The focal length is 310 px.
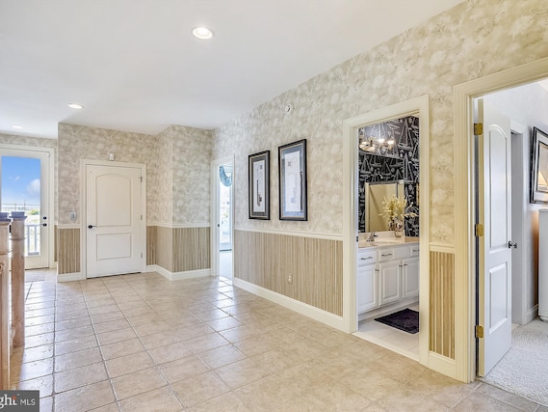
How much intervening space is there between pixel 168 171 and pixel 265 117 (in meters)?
2.30

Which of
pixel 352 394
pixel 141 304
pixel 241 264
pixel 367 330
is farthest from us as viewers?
pixel 241 264

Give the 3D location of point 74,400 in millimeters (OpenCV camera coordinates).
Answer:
(-1253, 1225, 1986)

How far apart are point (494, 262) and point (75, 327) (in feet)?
12.8

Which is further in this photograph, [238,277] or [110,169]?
[110,169]

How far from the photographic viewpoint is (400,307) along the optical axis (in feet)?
12.3

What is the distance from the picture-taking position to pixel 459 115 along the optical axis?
7.00 feet

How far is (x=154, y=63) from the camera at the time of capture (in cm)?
310

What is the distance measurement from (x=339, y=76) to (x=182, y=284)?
152 inches

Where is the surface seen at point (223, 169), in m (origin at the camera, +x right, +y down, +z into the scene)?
(-1.34, -0.98, 8.38)

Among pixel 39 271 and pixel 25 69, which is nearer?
pixel 25 69

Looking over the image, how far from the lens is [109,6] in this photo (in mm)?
2232

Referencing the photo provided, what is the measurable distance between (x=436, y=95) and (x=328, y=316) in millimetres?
2282

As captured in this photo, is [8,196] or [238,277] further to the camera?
[8,196]

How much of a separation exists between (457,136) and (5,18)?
3445 mm

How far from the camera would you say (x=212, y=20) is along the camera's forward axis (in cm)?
239

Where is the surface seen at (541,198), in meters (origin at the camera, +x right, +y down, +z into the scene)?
(3.11, -0.09, 3.54)

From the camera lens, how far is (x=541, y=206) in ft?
11.8

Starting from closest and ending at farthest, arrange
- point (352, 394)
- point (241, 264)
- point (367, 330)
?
1. point (352, 394)
2. point (367, 330)
3. point (241, 264)

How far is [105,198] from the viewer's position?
226 inches

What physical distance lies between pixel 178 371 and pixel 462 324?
207 cm

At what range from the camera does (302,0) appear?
2158 millimetres

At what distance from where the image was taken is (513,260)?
10.7ft
